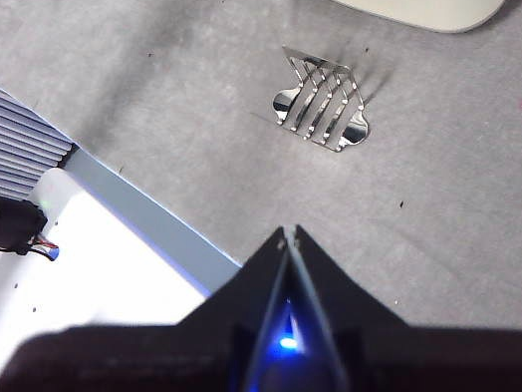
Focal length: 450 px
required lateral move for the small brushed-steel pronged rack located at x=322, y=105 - right
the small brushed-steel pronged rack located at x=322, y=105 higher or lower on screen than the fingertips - higher
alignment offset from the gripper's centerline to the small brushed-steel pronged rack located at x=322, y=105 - right: 1.3in and down: 2.1in
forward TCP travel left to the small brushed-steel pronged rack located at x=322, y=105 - 13.8in
